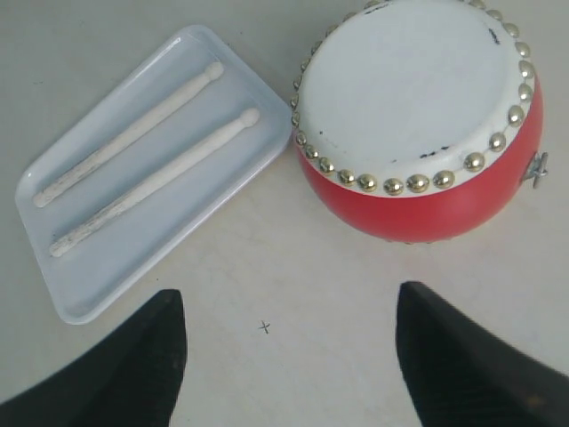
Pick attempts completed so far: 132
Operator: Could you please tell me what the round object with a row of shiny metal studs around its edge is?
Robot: It is a drum.
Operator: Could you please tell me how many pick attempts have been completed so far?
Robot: 132 pick attempts.
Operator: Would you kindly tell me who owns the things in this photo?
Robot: I'm sorry, but I can't tell from the photo who owns them.
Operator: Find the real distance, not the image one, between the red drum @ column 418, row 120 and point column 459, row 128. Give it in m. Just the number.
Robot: 0.019
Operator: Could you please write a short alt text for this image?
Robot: A red drum with a white top sits beside a white tray holding two drumsticks on a pale surface, with two dark gripper fingers at the bottom edge.
